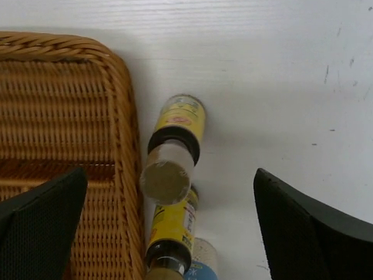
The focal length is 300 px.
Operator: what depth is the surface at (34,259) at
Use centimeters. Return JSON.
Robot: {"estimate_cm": 10}
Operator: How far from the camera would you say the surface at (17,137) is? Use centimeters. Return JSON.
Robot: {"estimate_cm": 32}
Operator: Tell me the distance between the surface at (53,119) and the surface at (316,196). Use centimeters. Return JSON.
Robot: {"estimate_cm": 29}
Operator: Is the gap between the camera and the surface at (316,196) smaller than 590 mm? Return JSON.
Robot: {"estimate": true}
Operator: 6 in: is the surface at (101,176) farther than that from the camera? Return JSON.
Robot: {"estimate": true}
